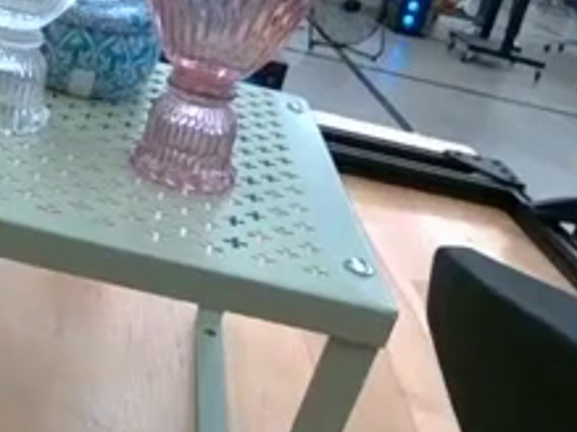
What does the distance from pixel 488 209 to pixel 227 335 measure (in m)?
0.41

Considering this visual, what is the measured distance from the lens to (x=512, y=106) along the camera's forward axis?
4.71m

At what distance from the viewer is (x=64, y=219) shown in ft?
0.78

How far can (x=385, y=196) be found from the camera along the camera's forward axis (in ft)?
2.53

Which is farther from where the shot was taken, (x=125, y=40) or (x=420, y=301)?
(x=420, y=301)

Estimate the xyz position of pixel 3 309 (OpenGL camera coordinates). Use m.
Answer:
(-0.147, -0.049, -0.429)

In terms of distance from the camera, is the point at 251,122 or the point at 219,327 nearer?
the point at 251,122

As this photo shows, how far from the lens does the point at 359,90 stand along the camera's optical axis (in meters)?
4.28

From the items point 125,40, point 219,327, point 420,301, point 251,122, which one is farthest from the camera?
point 420,301

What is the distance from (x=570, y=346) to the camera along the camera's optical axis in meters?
0.08

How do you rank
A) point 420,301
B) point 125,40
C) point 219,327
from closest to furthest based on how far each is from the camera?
point 125,40, point 219,327, point 420,301

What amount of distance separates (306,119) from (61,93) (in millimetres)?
118

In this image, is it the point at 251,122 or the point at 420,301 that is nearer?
the point at 251,122

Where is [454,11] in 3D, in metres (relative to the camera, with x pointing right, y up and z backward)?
(0.876, 1.115, -4.768)

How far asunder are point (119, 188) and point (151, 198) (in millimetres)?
11

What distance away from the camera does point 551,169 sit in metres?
4.04

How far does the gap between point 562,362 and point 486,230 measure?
69.4cm

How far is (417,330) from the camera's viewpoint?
55.6cm

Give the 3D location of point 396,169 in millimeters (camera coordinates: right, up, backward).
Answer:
(95, 44, -814)

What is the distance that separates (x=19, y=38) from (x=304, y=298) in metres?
0.13

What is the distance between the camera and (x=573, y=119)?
15.772 feet

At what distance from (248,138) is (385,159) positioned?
48.6 centimetres

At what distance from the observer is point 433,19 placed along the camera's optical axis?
15.448 feet
